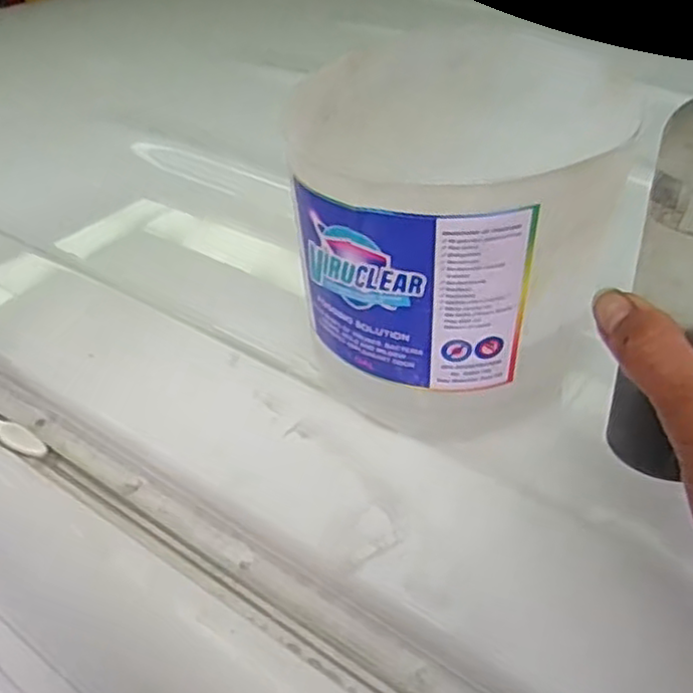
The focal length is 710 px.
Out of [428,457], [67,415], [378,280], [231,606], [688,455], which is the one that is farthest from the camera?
[67,415]

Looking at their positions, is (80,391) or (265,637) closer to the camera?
(265,637)

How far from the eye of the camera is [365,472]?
0.363 metres

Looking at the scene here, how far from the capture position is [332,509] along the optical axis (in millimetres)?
350

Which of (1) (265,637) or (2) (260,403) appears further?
(2) (260,403)

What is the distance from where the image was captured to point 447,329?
0.306 metres

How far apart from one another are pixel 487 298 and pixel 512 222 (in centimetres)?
3.7

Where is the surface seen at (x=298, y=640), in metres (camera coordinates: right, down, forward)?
(-0.022, 0.133, 0.321)

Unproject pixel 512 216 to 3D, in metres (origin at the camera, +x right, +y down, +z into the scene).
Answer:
(0.063, -0.049, 0.269)

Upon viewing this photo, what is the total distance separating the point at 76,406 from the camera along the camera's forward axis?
43.2 centimetres

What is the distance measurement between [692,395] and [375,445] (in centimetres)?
17.6

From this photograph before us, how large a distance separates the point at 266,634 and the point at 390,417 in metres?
0.128

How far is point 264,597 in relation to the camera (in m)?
0.338

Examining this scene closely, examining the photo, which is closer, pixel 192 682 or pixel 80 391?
pixel 192 682

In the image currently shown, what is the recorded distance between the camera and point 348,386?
40.5 centimetres

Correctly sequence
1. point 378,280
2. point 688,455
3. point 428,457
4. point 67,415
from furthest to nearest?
1. point 67,415
2. point 428,457
3. point 378,280
4. point 688,455

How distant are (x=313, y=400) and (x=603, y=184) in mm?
193

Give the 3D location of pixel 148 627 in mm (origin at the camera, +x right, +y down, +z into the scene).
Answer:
(-94, 133, 338)

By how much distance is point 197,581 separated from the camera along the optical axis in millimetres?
334

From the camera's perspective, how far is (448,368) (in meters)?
0.323

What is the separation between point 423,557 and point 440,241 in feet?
0.496

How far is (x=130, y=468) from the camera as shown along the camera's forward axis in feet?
1.306

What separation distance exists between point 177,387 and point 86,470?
0.069 meters
